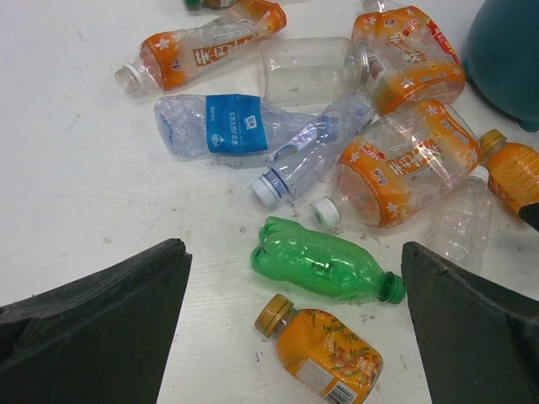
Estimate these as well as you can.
**Question:** If y counts upward from the bottom of the image, does min(y of the small orange juice bottle at 326,355, y of the green bottle at 301,256) equal the y of the small orange juice bottle at 326,355?
**Answer:** yes

**Question:** Zoomed in at the top of this image and scrolling down, which of the green bottle at 301,256 or the small orange juice bottle at 326,355 comes into view first?
**Answer:** the green bottle

